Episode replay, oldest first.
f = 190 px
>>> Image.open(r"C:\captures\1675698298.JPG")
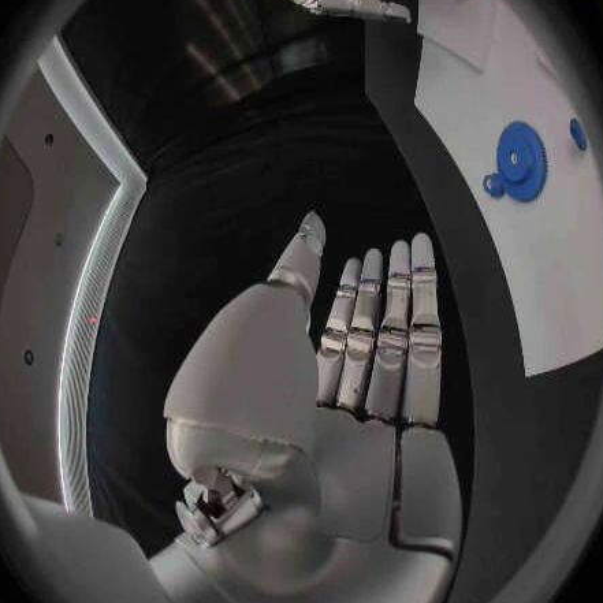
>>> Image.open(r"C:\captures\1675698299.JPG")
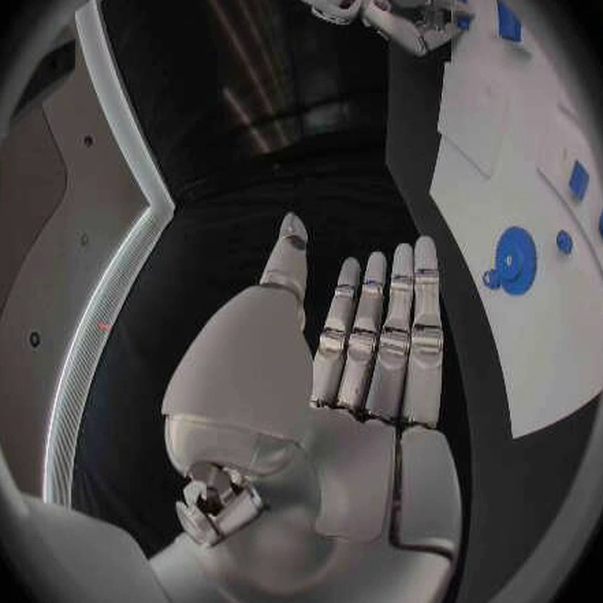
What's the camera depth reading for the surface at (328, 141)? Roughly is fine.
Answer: About 1.00 m.
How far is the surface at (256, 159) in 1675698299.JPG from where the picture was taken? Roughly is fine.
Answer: About 1.15 m.
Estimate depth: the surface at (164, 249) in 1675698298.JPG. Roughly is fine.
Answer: About 0.97 m.
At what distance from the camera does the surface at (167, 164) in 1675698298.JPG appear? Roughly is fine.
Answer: About 1.19 m.
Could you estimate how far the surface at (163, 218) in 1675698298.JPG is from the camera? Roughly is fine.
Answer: About 1.06 m.
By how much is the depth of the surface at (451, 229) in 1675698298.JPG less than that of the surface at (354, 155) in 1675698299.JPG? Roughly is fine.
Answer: 0.82 m.
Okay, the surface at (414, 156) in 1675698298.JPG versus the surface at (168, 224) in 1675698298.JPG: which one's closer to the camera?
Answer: The surface at (414, 156) in 1675698298.JPG.
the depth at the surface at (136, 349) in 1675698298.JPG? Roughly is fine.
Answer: About 0.85 m.
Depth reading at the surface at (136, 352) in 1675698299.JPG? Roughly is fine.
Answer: About 0.93 m.
